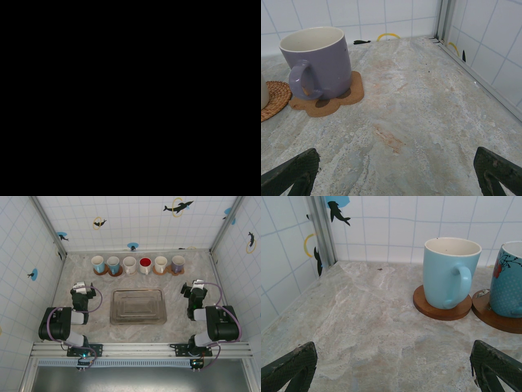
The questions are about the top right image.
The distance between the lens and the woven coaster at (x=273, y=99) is two hundred fifty-nine millimetres.
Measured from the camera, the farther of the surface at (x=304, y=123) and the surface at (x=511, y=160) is the surface at (x=304, y=123).
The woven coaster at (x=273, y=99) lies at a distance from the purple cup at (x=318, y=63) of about one hundred twenty-four millimetres.
